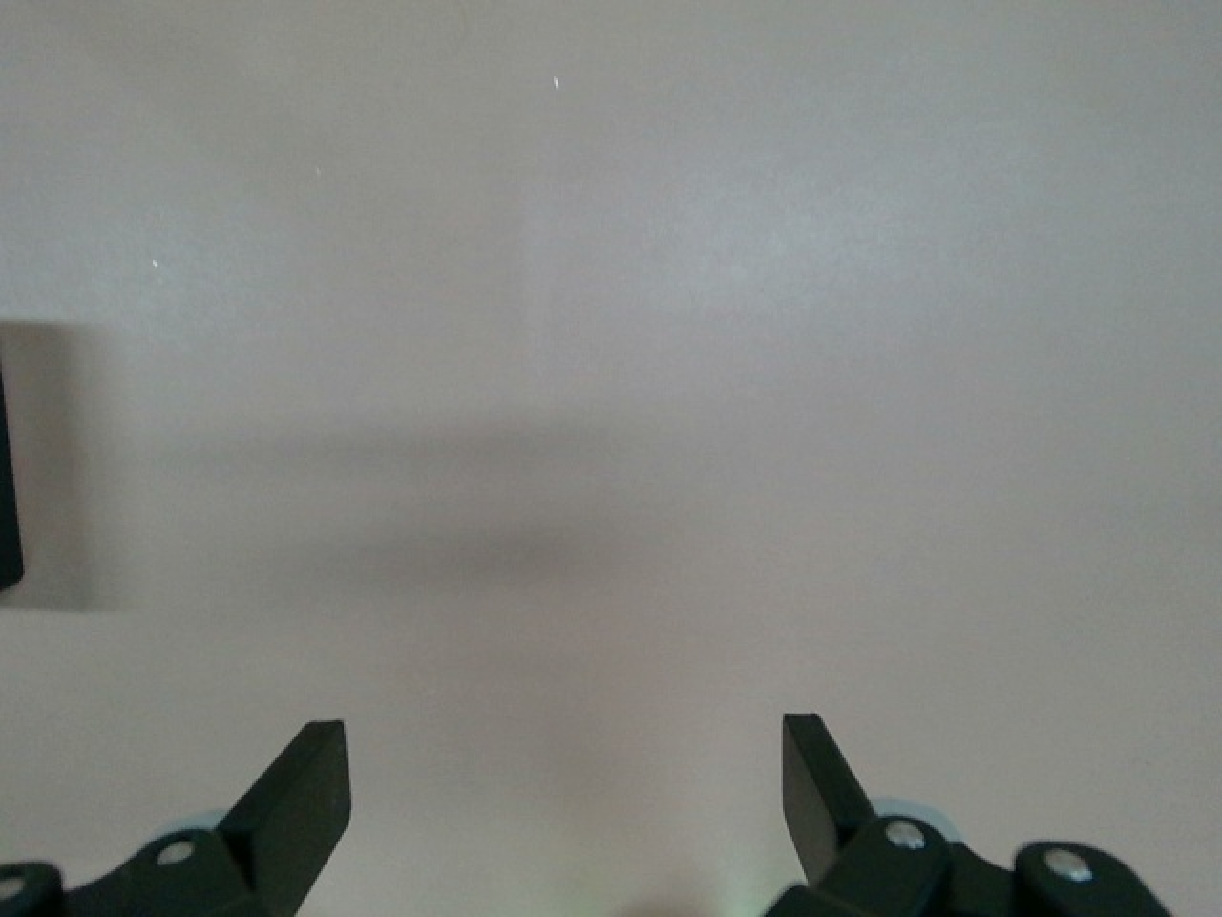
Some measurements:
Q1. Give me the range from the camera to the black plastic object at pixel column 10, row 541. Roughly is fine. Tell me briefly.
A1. Roughly 64 centimeters.

